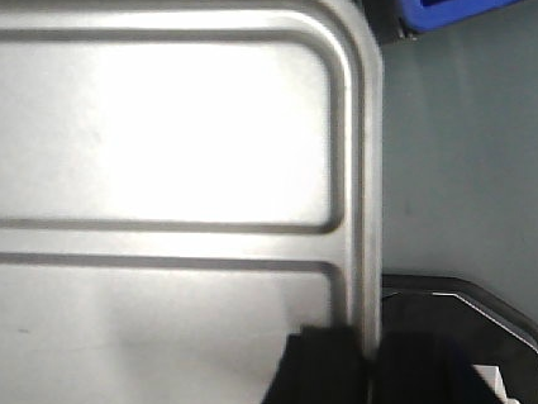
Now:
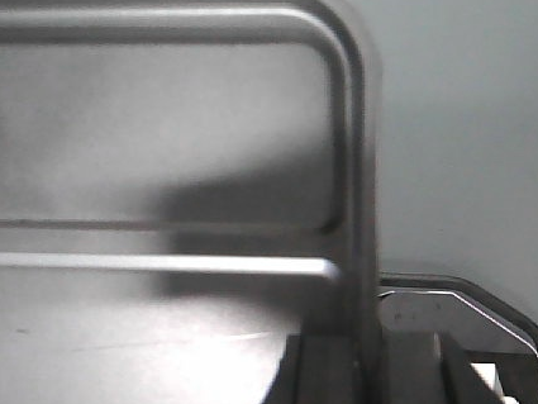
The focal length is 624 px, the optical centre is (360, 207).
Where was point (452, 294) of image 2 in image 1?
[454, 295]
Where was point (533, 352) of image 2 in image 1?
[534, 352]
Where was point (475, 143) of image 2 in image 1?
[475, 143]
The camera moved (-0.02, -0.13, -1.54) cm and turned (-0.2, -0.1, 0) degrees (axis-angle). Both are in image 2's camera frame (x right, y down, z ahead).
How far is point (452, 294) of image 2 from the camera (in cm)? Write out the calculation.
Match in image 1: (454, 295)
Lens distortion: small
Corrected for the turn = (454, 295) rotated by (0.2, 0.1, 0) degrees = (455, 293)
Parallax in x = 455 - 452 = 3 px, too small to triangulate
Estimated depth ~ 113.8 cm
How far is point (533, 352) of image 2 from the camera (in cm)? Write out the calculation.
Match in image 1: (534, 352)
Lens distortion: small
Corrected for the turn = (534, 352) rotated by (0.2, 0.1, 0) degrees = (535, 350)
Parallax in x = 535 - 533 = 2 px, too small to triangulate
Estimated depth ~ 112.5 cm
